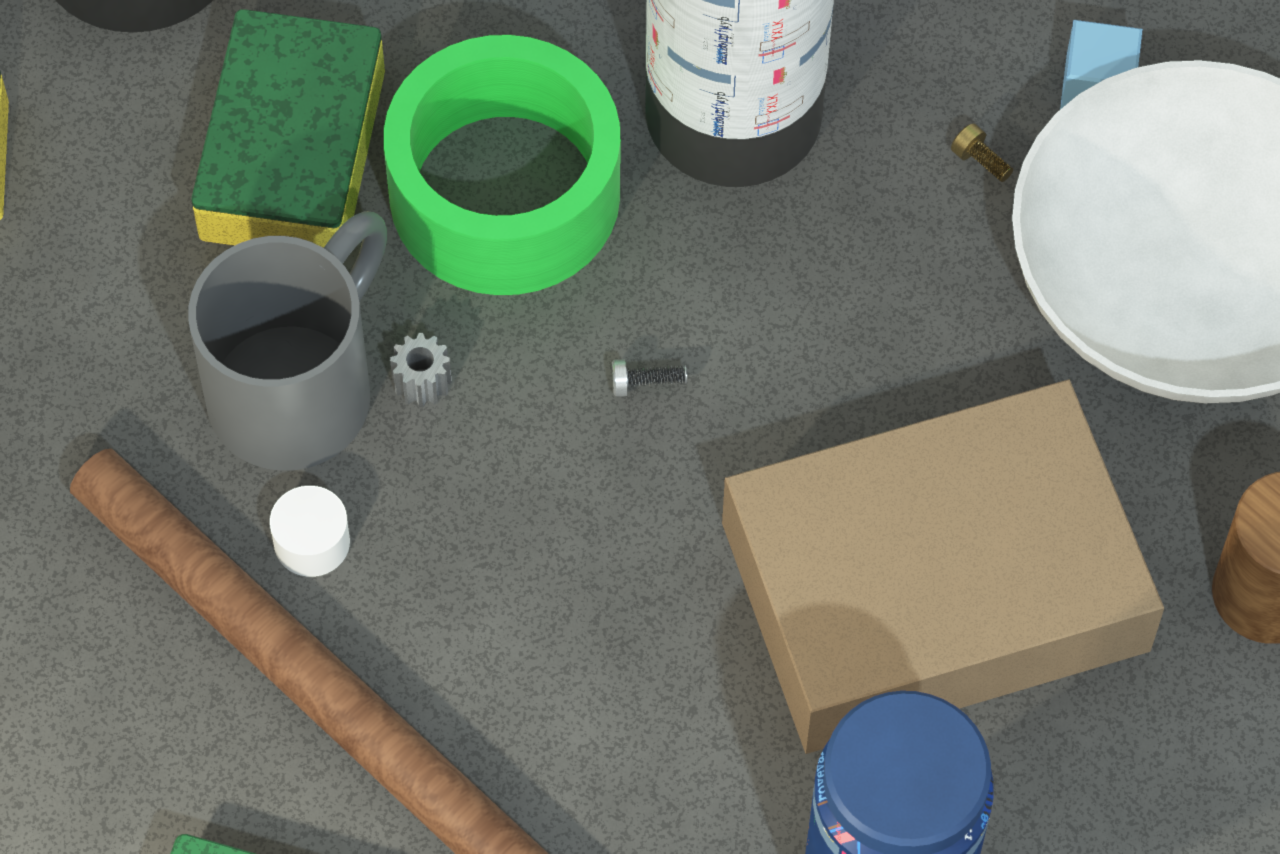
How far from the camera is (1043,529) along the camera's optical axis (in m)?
1.507

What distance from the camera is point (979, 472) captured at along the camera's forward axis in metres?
1.518

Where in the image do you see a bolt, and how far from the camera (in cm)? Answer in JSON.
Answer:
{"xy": [980, 151], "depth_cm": 162.3}

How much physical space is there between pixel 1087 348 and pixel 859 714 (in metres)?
0.247

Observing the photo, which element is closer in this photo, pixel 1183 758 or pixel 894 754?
pixel 894 754

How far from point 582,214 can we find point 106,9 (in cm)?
23.7

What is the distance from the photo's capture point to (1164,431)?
5.173 ft

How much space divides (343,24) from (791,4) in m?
0.217

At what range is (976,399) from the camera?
158.3cm

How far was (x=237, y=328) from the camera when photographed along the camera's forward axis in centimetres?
157.6

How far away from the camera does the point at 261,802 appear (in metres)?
1.502

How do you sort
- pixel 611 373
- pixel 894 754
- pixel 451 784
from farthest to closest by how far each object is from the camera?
pixel 611 373, pixel 451 784, pixel 894 754

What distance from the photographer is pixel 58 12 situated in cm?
166.4

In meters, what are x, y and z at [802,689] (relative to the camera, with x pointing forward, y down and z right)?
(1.477, 0.101, 0.063)

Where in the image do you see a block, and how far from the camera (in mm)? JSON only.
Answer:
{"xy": [1098, 55], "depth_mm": 1623}

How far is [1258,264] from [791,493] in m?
0.239

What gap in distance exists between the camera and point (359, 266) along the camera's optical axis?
1.577 m

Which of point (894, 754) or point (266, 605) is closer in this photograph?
point (894, 754)

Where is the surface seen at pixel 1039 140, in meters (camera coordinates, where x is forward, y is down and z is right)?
(1.586, -0.118, 0.165)
